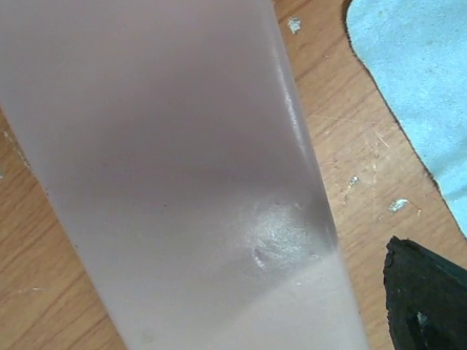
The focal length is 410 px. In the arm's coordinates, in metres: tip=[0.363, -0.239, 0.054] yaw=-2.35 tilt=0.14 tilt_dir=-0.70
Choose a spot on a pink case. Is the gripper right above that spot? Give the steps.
Pink case: pixel (113, 4)
Where the gripper would land: (186, 236)
Gap right in the image ≈ -0.016 m
Gap up in the image ≈ 0.057 m
Image right, in the arm's axes = (cos(yaw), sin(yaw)) = (cos(-2.35), sin(-2.35)) = (-0.703, -0.711)
Image up, in the arm's axes = (-sin(yaw), cos(yaw)) = (0.711, -0.703)
Move = gap right × image right + gap up × image up = -0.016 × (-0.703, -0.711) + 0.057 × (0.711, -0.703) = (0.052, -0.029) m
New position = tip + move = (0.363, -0.239) + (0.052, -0.029) = (0.415, -0.268) m
Distance to move = √(0.052² + (-0.029)²) = 0.060 m
Lined up (within 0.02 m)? 0.060 ≥ 0.02, so no
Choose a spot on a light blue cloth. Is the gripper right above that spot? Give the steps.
Light blue cloth: pixel (434, 24)
Where the gripper would land: (186, 236)
Gap right in the image ≈ 0.071 m
Gap up in the image ≈ 0.050 m
Image right, in the arm's axes = (cos(yaw), sin(yaw)) = (cos(-2.35), sin(-2.35)) = (-0.703, -0.711)
Image up, in the arm's axes = (-sin(yaw), cos(yaw)) = (0.711, -0.703)
Move = gap right × image right + gap up × image up = 0.071 × (-0.703, -0.711) + 0.050 × (0.711, -0.703) = (-0.014, -0.086) m
New position = tip + move = (0.363, -0.239) + (-0.014, -0.086) = (0.349, -0.325) m
Distance to move = √((-0.014)² + (-0.086)²) = 0.087 m
Lined up (within 0.02 m)? 0.087 ≥ 0.02, so no
